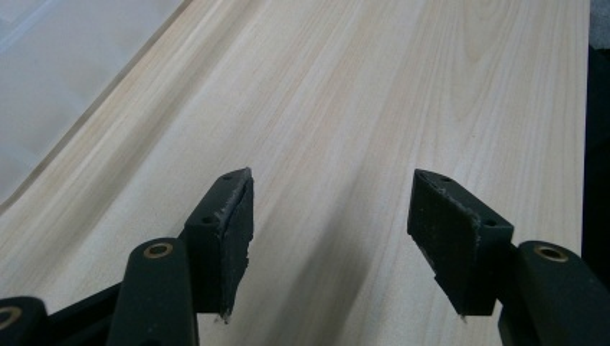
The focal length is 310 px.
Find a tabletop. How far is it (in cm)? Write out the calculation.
Pixel: (346, 108)
Opposite edges: (43, 172), (581, 172)
Span in pixels = 581 - 43 = 538 px
Actual span: about 24.5 cm
Distance = focal length * actual span / span in pixels = 310 * 24.5 / 538 = 14.1 cm
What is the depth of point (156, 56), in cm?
14.8
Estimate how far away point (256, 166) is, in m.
0.135
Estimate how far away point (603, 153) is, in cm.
24.1
